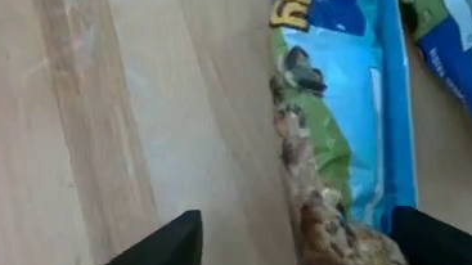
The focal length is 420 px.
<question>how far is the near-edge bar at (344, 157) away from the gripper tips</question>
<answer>2.7 cm</answer>
